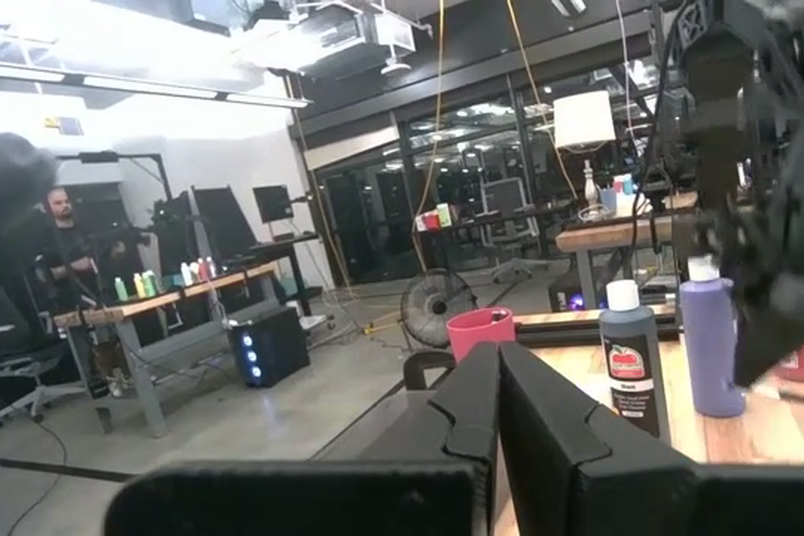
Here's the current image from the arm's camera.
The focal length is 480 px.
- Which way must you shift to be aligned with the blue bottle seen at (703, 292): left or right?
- right
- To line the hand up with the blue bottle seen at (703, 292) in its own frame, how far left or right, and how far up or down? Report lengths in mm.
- right by 222 millimetres / down by 120 millimetres
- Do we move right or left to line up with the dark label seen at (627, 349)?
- right
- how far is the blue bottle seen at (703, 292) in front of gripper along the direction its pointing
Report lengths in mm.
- 330 millimetres
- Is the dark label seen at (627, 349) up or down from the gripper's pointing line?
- down
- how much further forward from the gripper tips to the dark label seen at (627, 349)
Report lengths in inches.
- 11.3 inches
